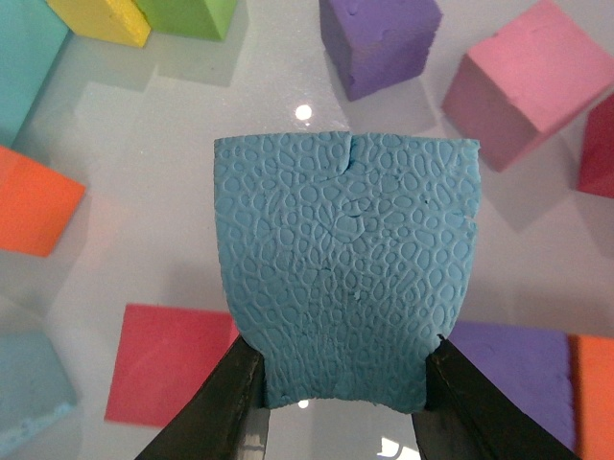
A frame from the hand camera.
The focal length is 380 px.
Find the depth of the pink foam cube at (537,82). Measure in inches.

~8 inches

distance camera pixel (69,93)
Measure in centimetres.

~30 centimetres

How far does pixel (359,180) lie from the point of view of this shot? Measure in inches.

~3 inches

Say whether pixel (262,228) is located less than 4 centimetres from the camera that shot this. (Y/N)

N

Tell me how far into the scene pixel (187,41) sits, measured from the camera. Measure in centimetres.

~31 centimetres

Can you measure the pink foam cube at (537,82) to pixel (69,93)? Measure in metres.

~0.33 metres

